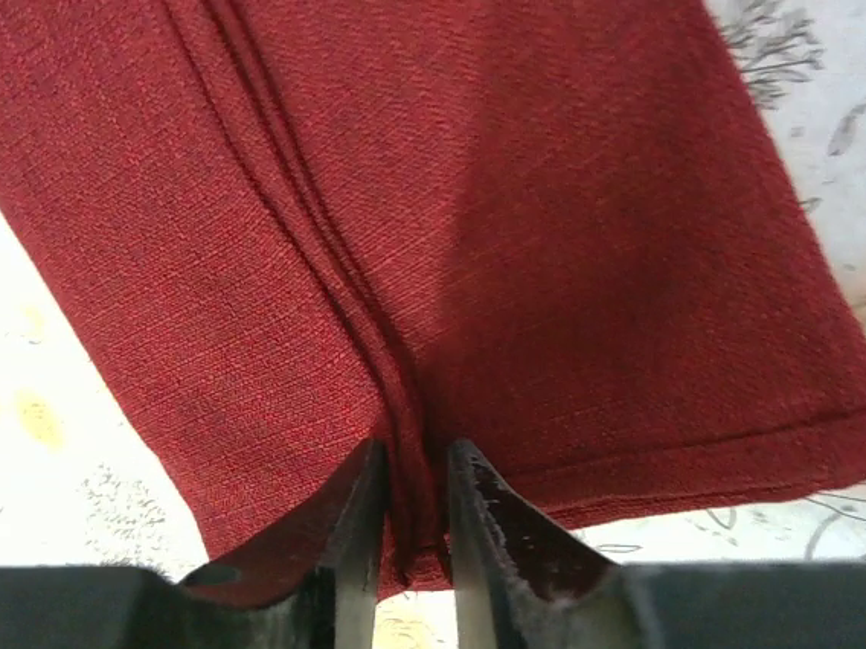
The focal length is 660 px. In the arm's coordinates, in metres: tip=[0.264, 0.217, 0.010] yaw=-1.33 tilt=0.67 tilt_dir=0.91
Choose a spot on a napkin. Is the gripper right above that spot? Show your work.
Napkin: pixel (453, 214)
Going straight down, the gripper lands at: (415, 454)
Error right in the picture: about 0.009 m
Error up in the picture: about 0.053 m
Picture right, in the arm's axes = (cos(yaw), sin(yaw)) = (cos(-1.33), sin(-1.33)) = (0.238, -0.971)
Picture up, in the arm's axes = (-sin(yaw), cos(yaw)) = (0.971, 0.238)
Move = error right * picture right + error up * picture up = 0.009 * (0.238, -0.971) + 0.053 * (0.971, 0.238) = (0.054, 0.004) m
Goal = tip + move = (0.264, 0.217) + (0.054, 0.004) = (0.318, 0.221) m
Distance to move = sqrt(0.054^2 + 0.004^2) = 0.054 m
Lined up (within 0.02 m)? 0.054 >= 0.02, so no
